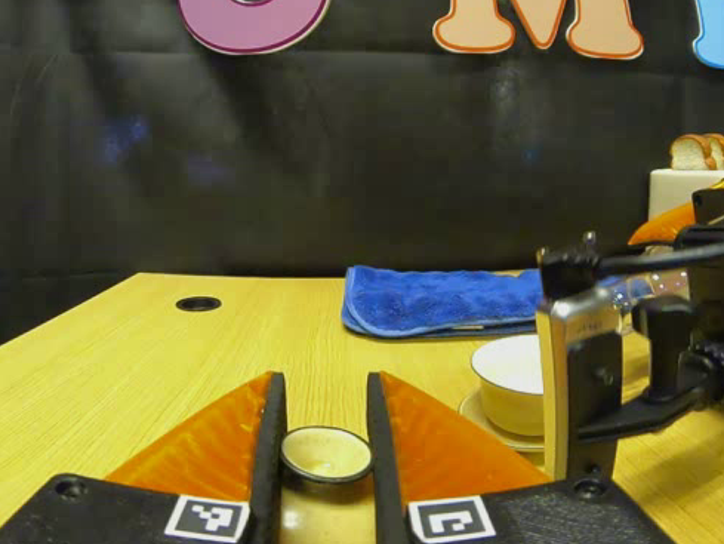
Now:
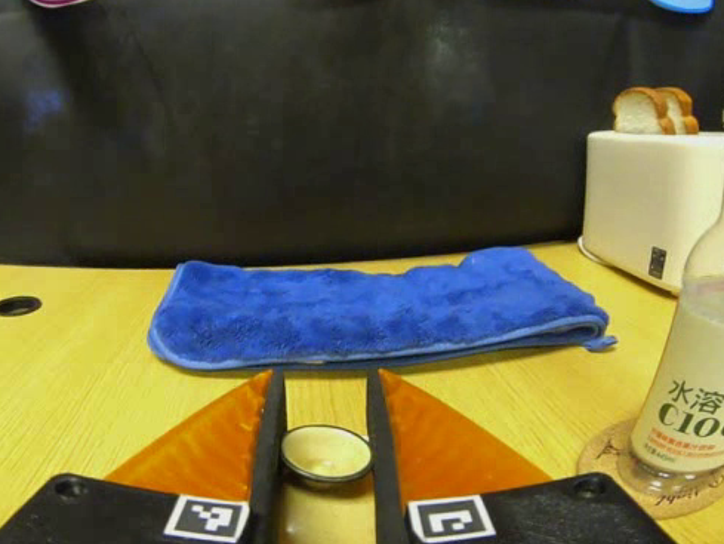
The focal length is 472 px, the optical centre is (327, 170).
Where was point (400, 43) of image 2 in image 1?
[513, 99]
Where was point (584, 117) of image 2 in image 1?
[647, 158]
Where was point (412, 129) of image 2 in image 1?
[520, 167]
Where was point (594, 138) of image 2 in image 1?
[655, 174]
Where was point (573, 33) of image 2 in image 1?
[640, 90]
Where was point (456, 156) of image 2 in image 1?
[552, 188]
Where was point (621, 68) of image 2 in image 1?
[676, 118]
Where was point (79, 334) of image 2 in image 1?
[271, 324]
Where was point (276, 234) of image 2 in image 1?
[411, 249]
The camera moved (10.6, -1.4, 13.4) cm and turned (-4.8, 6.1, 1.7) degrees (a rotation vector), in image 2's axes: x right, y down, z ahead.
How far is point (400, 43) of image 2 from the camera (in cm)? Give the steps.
In image 1: (513, 99)
Lens distortion: too large to triangulate
Depth ≈ 46.7 cm
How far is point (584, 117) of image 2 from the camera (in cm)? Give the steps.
In image 1: (647, 158)
Lens distortion: too large to triangulate
Depth ≈ 49.6 cm
